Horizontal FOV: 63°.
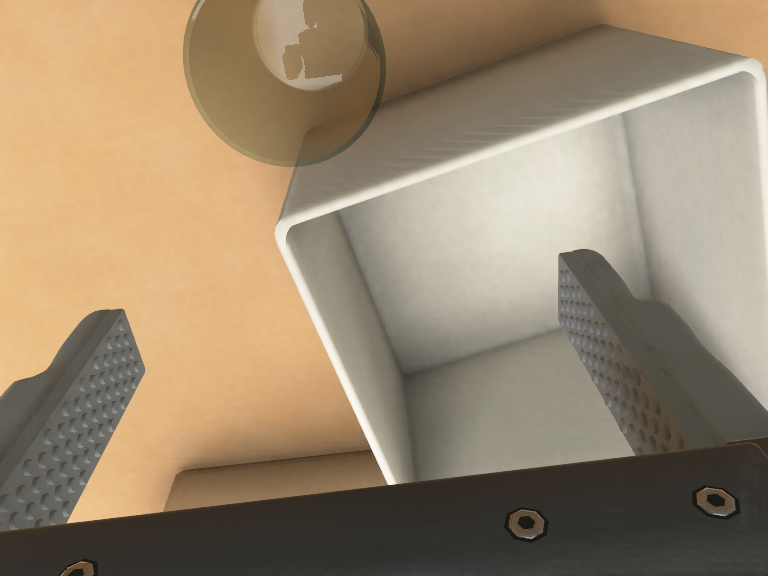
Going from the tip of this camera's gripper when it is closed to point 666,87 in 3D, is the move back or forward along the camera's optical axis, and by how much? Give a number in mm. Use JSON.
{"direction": "forward", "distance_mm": 73}

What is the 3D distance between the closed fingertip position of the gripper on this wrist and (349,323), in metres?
0.170

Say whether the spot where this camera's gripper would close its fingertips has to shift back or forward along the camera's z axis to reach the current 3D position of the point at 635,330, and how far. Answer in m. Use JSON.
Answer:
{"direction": "back", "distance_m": 0.042}

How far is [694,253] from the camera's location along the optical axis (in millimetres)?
350

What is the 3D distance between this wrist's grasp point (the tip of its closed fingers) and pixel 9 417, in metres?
0.078

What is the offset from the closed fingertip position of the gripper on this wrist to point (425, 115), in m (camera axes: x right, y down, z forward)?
(0.031, -0.095, 0.156)

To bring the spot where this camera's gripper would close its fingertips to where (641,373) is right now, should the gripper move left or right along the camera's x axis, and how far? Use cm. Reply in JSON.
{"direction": "right", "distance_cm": 5.6}

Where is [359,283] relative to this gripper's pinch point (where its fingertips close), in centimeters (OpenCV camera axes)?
(-0.6, -1.0, 24.7)

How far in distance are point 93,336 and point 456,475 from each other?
0.268 m

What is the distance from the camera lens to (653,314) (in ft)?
0.414

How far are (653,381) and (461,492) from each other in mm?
52

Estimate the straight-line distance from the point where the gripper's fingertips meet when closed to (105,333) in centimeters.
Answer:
5.8

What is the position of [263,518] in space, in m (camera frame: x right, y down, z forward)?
(-0.014, 0.027, 0.075)

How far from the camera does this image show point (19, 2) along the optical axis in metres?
0.358

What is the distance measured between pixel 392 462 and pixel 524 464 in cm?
8.4

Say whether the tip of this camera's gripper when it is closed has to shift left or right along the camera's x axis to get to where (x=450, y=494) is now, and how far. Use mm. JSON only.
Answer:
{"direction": "right", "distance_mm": 18}

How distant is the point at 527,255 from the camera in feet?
1.435

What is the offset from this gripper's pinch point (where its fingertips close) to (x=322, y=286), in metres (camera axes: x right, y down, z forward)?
(-0.019, -0.007, 0.132)

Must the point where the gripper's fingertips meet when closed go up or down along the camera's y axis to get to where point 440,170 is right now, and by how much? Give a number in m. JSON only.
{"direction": "up", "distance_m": 0.053}

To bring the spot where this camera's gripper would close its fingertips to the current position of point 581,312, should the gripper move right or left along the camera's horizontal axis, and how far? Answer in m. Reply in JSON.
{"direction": "right", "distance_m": 0.055}
